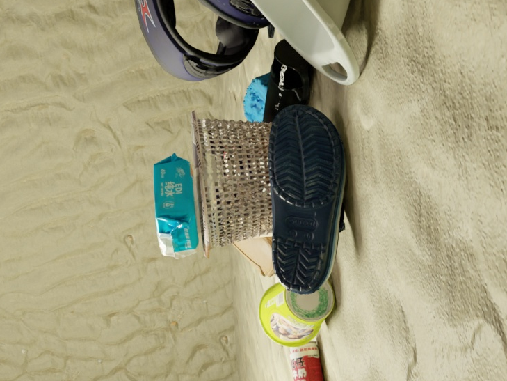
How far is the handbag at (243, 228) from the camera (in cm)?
136.6
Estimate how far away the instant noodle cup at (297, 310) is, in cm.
101.9
